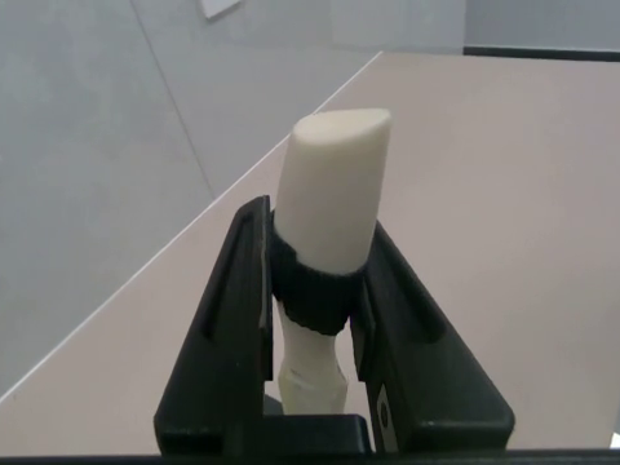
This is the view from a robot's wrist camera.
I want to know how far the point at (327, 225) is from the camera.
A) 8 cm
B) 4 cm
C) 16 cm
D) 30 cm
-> A
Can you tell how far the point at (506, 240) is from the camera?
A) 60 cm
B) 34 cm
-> A
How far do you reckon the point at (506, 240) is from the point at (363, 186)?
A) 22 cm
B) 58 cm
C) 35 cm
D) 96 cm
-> B
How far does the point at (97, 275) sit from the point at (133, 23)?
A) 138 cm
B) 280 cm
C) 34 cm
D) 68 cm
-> C
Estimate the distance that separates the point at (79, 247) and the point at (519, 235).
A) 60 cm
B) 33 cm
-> A
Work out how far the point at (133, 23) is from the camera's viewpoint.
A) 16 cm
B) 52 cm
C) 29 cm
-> B
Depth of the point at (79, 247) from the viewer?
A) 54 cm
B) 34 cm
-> A
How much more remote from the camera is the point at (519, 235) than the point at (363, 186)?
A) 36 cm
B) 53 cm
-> B
